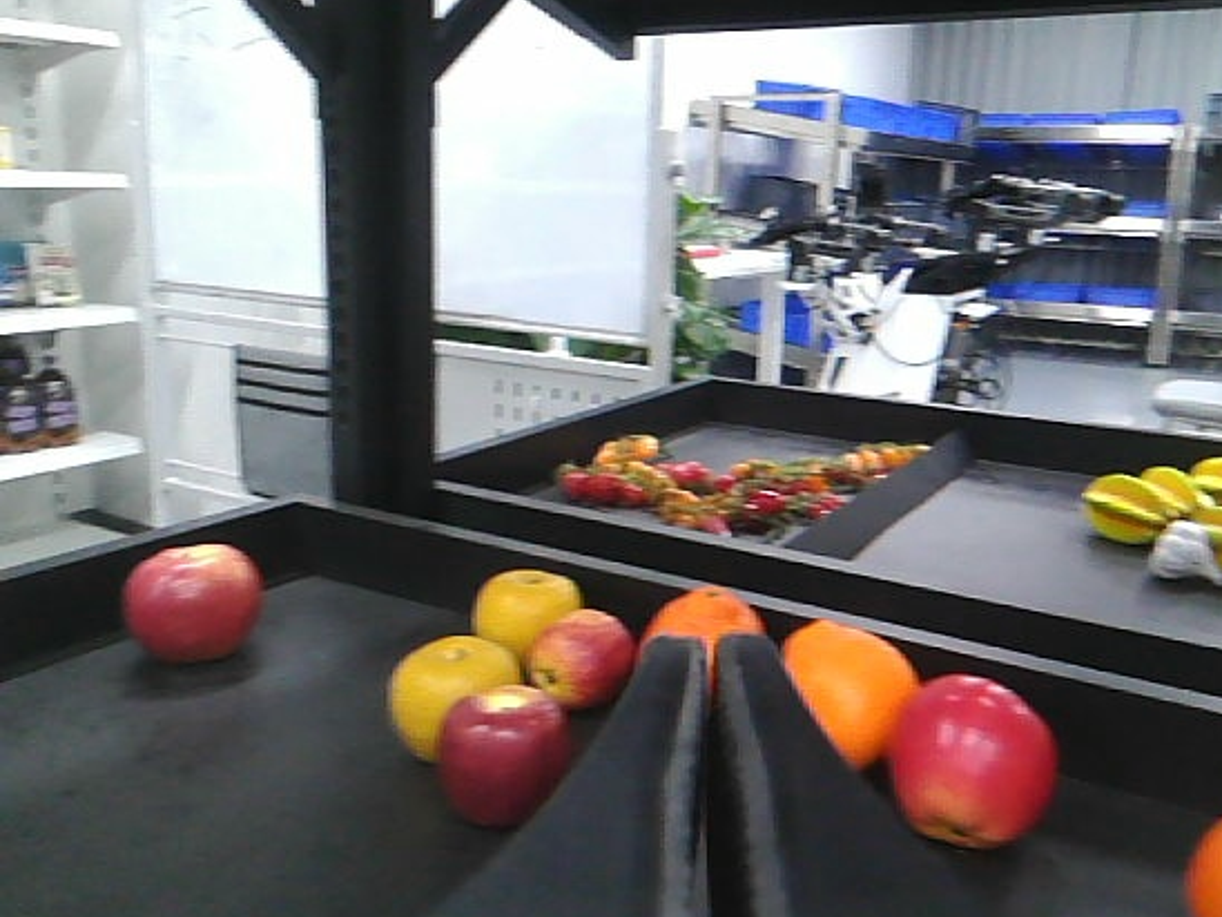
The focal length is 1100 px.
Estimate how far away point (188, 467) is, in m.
2.300
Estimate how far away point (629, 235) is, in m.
1.599
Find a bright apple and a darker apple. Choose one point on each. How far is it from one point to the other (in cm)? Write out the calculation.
Bright apple: at (973, 753), depth ~ 61.0 cm
Darker apple: at (502, 753), depth ~ 62.5 cm
Gap across the image ~ 26.2 cm
Depth gap = 62.5 - 61.0 = 1.5 cm
Distance = sqrt(gap across the image**2 + depth gap**2) = sqrt(26.2**2 + 1.5**2) = 26.2 cm
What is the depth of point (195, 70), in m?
2.000
